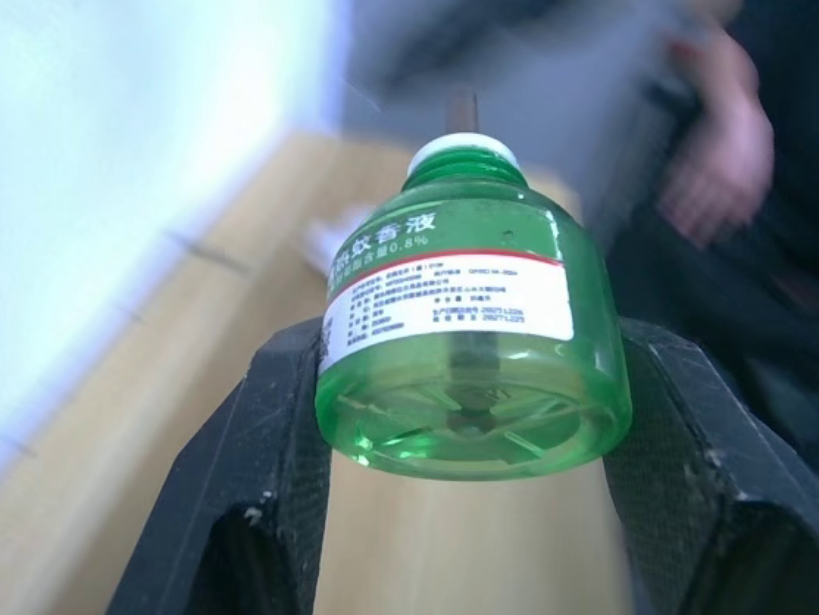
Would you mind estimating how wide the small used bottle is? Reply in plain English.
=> The small used bottle is approximately 37 mm in width.
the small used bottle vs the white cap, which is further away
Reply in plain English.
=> Between the small used bottle and the white cap, the one lying at greater depth is the white cap.
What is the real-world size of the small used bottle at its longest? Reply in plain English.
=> The span of the small used bottle along its longest direction is 55 mm.
